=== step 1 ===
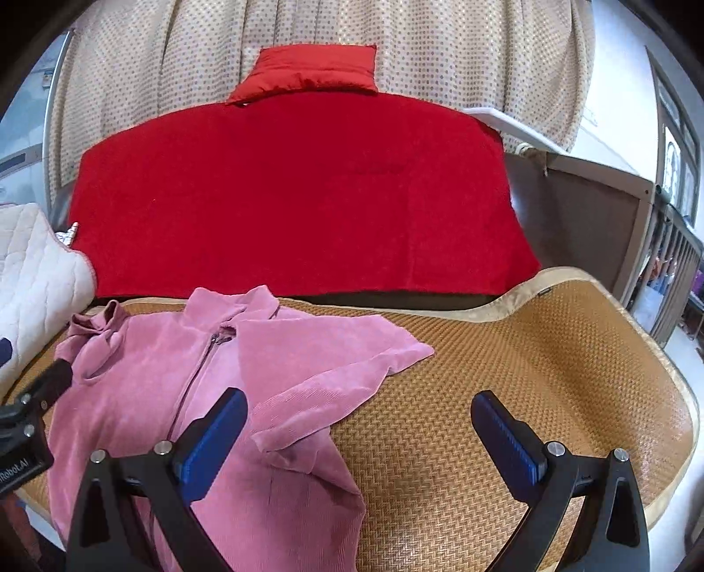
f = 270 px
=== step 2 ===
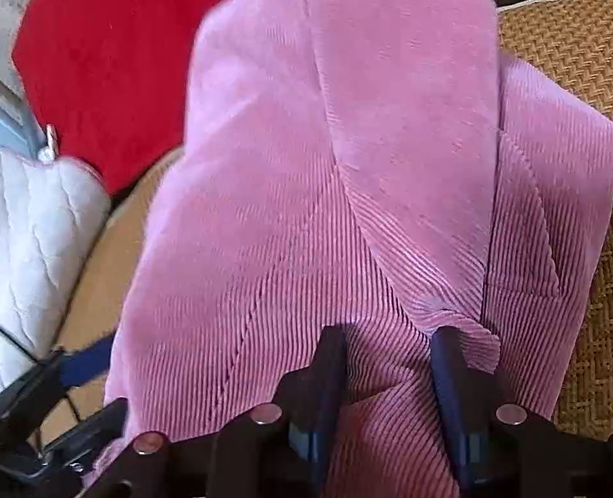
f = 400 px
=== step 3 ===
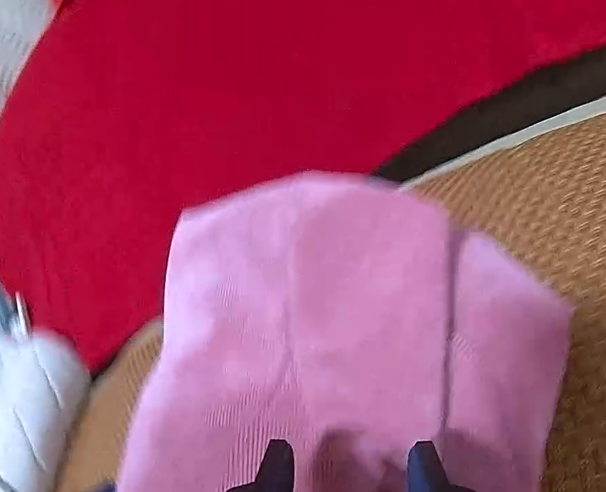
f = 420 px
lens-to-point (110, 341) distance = 0.622 metres.
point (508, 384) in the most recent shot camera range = 0.138 metres.
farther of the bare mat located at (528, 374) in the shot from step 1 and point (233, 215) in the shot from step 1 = Point (233, 215) in the shot from step 1.
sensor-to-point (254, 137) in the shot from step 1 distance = 0.498 metres.
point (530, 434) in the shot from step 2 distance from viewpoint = 0.066 metres.
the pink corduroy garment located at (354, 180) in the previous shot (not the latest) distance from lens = 0.145 metres.
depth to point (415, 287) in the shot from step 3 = 0.164 metres.
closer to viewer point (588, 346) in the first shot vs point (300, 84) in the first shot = Point (588, 346) in the first shot.
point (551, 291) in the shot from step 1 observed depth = 0.446 metres.
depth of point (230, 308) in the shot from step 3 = 0.212 metres.
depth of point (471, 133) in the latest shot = 0.328 metres.
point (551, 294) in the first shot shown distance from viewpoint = 0.442 metres.
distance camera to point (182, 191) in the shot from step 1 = 0.482 metres.
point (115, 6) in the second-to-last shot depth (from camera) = 0.462 metres.
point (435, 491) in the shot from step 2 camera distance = 0.083 metres.
